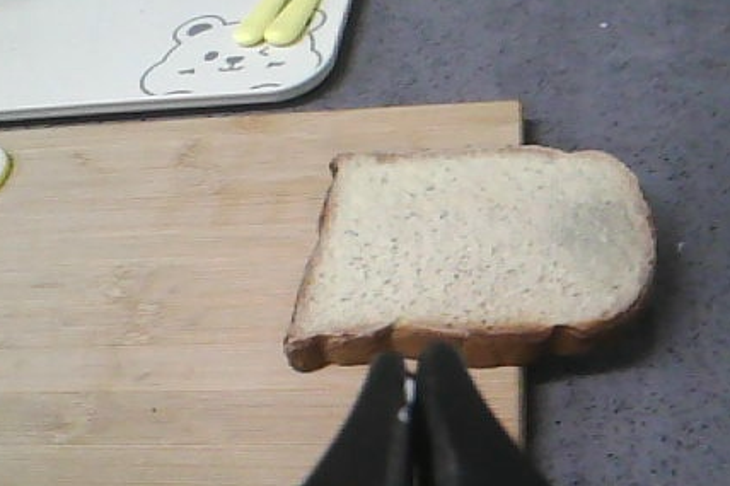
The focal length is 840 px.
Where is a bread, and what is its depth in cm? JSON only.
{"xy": [476, 251], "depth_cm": 33.3}
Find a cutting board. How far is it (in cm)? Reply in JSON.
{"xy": [125, 307], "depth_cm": 36.3}
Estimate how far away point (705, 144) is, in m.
0.408
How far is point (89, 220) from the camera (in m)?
0.410
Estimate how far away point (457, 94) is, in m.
0.470
